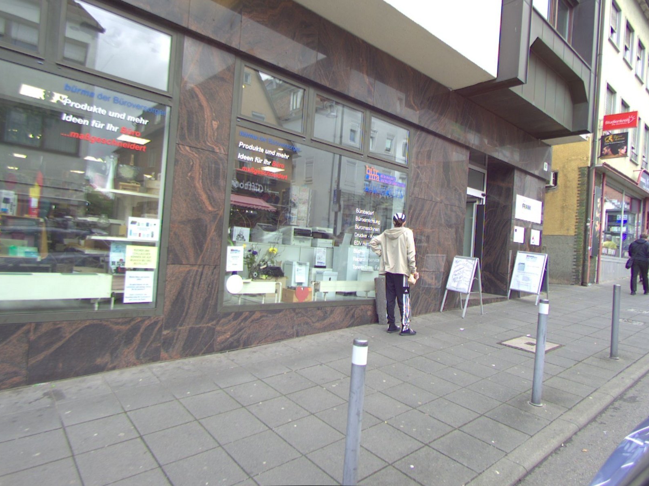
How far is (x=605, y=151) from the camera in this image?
12.6 meters

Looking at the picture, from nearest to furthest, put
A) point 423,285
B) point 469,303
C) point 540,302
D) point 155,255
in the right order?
point 155,255
point 423,285
point 469,303
point 540,302

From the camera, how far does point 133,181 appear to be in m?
4.31

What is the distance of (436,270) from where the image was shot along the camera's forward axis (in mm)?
7287

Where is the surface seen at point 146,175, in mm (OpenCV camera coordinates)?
(-2145, -786, 4796)

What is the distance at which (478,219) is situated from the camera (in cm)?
966

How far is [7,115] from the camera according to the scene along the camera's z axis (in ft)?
16.3

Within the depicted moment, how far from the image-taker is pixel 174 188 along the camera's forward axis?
408cm

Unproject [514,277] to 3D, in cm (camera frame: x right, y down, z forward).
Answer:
(425, 74, 912)

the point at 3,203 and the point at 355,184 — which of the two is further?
the point at 355,184

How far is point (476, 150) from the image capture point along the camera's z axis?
8.17 metres

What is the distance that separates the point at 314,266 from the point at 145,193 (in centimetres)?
295

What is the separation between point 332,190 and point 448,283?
4.06 metres

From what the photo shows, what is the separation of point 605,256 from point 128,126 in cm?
1516

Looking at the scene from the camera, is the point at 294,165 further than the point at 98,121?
Yes

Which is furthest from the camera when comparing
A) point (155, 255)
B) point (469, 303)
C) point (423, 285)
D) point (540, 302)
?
point (540, 302)

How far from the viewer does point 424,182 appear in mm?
6959

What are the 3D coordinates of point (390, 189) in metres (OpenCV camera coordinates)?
(1.05, -0.82, 6.38)

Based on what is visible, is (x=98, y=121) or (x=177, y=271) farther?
(x=177, y=271)

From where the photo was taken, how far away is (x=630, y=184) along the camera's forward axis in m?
15.1

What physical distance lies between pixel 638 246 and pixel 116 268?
13273mm

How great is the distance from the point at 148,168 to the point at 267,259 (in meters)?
2.24

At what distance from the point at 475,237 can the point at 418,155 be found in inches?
150
